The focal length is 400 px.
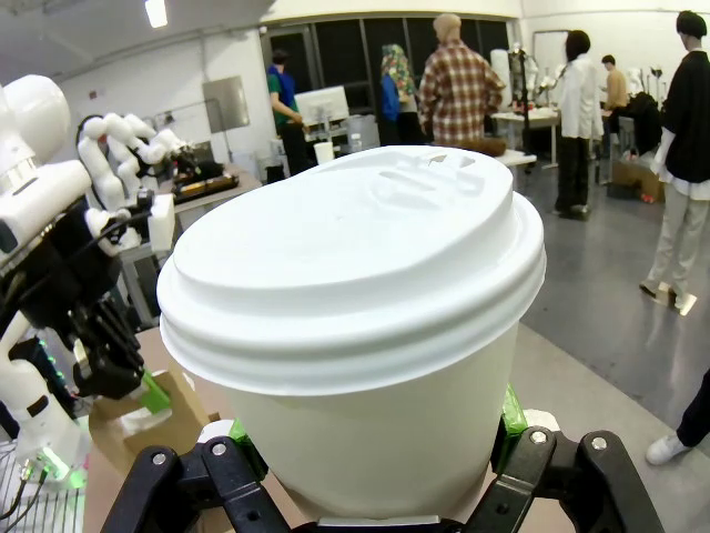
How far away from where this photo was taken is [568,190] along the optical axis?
3.304m

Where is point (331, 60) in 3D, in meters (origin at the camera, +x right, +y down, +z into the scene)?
(-0.381, -3.365, 5.701)

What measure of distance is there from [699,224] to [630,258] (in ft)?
2.941

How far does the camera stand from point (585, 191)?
3.289 meters

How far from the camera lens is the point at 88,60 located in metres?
4.131

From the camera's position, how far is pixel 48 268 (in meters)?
0.219

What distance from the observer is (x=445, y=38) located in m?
2.111

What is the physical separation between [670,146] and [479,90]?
1.211m

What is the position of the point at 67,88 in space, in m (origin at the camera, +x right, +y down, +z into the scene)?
(-4.176, -2.709, 4.303)

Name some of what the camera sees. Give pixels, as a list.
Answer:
- tall white lidded cup (355, 300)

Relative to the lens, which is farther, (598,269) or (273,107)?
(273,107)

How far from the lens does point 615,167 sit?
387.7cm

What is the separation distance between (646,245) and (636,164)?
4.806ft

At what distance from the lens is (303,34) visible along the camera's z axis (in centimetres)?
541.0

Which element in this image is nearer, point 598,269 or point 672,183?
point 672,183

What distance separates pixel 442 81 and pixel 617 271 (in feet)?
5.823

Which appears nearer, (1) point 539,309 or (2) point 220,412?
(2) point 220,412

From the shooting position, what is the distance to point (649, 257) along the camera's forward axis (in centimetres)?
254.4
